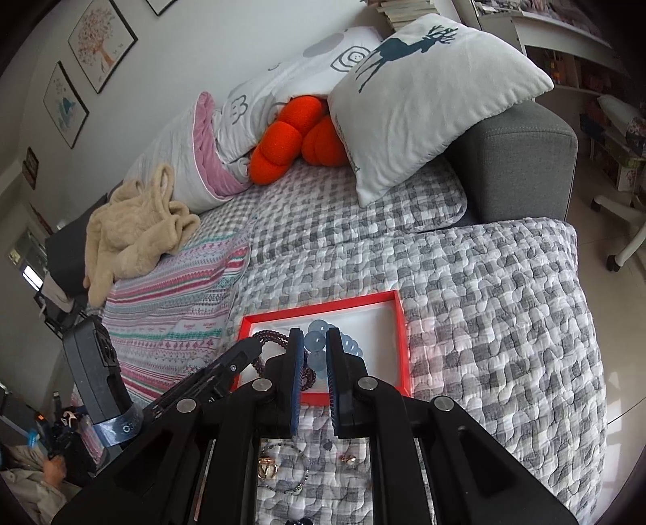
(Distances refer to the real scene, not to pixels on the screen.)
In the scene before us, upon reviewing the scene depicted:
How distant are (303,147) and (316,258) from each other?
418 mm

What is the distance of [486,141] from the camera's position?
0.23 metres

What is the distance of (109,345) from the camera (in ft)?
0.36

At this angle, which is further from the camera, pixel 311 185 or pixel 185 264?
pixel 185 264

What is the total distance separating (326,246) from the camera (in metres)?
0.41

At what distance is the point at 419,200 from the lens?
38.7cm

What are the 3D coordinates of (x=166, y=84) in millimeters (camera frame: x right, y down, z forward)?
(-712, -900, 760)

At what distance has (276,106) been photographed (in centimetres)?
62.5

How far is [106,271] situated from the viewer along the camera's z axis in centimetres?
101.6

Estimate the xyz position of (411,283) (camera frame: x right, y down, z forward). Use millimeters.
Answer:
(117, 13, 286)

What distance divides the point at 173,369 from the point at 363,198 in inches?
20.58

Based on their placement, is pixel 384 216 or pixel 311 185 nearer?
pixel 384 216

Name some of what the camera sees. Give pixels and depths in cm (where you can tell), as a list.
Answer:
- light blue bead bracelet (316, 337)
- gray checked quilt (505, 291): 21.6 cm

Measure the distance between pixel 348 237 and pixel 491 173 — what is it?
258mm

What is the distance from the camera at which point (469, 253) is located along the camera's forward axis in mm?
269

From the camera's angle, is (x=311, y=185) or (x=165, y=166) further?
(x=165, y=166)

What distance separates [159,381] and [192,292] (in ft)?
0.84

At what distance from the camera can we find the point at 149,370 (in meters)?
0.48
